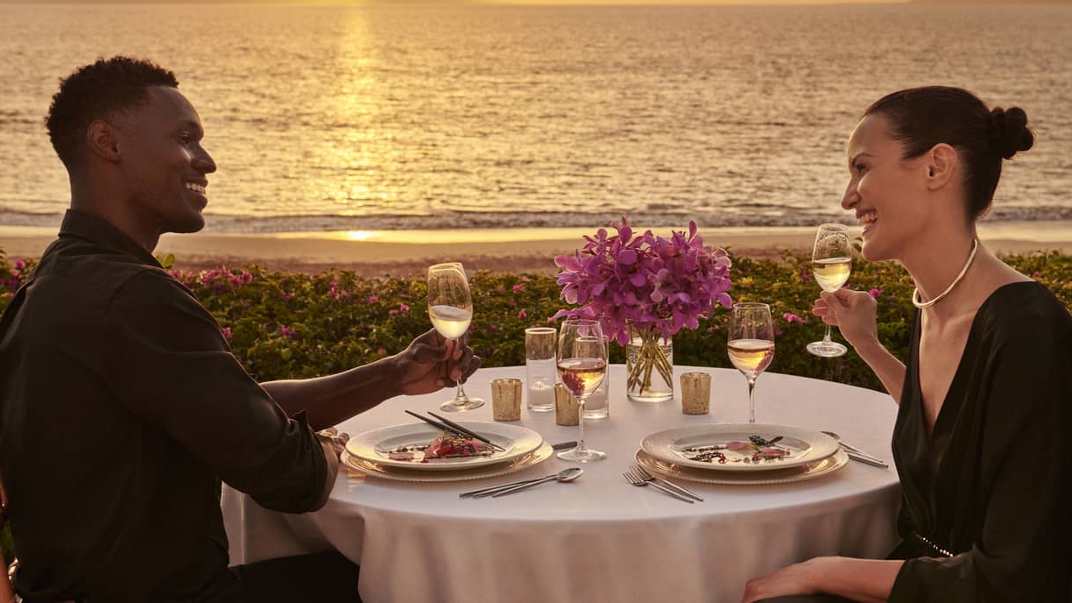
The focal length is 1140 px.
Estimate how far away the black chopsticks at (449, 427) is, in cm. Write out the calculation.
Opposite edges: (410, 409), (503, 450)
True size parallel to the image plane ≈ 29.7 cm
Apparent size = √((503 - 410)² + (450 - 409)²) = 102 px
Depth = focal length · true size / apparent size = 1140 · 29.7 / 102 = 331.9 cm
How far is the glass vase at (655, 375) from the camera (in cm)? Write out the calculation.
Opposite edges: (635, 332), (635, 401)
True size parallel to the image plane ≈ 23.5 cm
Apparent size = 401 - 332 = 69 px
Depth = focal length · true size / apparent size = 1140 · 23.5 / 69 = 388.3 cm
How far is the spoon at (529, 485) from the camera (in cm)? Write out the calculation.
Opposite edges: (492, 493), (582, 475)
True size parallel to the image plane ≈ 24.0 cm
Apparent size = √((582 - 492)² + (493 - 475)²) = 92 px
Depth = focal length · true size / apparent size = 1140 · 24.0 / 92 = 297.4 cm
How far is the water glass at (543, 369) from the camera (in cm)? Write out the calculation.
Opposite edges: (540, 326), (541, 413)
True size parallel to the image plane ≈ 28.1 cm
Apparent size = √((541 - 540)² + (413 - 326)²) = 87 px
Depth = focal length · true size / apparent size = 1140 · 28.1 / 87 = 368.2 cm
